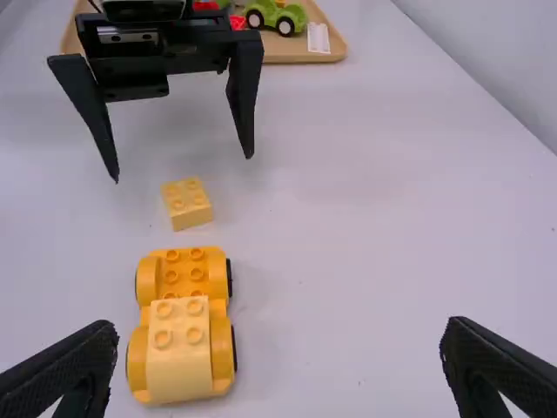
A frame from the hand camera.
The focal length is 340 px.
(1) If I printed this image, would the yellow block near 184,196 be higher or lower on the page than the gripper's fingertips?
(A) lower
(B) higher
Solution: B
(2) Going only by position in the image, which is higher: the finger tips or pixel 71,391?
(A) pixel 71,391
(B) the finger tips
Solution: B
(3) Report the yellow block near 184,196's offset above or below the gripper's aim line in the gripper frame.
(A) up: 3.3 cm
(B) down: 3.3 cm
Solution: B
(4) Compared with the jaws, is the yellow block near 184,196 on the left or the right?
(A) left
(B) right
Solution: A
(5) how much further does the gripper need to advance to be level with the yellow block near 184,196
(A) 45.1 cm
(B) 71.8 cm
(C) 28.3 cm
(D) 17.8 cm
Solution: D
